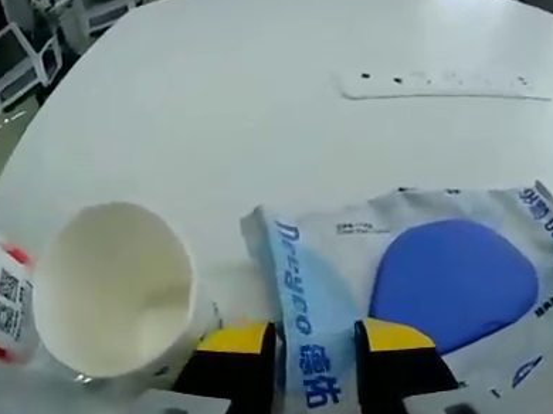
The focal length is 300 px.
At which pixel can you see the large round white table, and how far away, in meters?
(248, 88), 0.286 meters

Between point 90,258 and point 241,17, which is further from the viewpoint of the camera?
point 241,17

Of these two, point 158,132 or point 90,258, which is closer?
point 90,258

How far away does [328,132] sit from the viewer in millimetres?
236

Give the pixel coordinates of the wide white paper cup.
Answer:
(118, 289)

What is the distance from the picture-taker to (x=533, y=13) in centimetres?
50.5

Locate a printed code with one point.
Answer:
[7,285]

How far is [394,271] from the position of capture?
148mm

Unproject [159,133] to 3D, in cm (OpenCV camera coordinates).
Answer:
(-11.0, -6.7, 26.0)

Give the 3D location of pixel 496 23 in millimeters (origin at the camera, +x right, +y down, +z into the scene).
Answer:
(440, -375, 401)

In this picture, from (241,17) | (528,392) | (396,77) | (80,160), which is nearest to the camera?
(528,392)

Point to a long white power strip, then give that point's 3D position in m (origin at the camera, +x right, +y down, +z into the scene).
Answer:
[444, 85], at (0.177, -0.129, 0.265)

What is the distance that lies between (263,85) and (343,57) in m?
0.11

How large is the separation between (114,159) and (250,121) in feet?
0.44

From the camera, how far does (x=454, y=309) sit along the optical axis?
0.432ft

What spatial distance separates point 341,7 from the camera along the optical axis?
422 mm

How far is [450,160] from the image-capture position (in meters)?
0.20

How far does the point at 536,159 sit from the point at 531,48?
35.5 cm

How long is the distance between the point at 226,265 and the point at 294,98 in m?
0.17

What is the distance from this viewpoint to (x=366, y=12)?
0.41m

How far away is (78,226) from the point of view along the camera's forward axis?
10.6cm
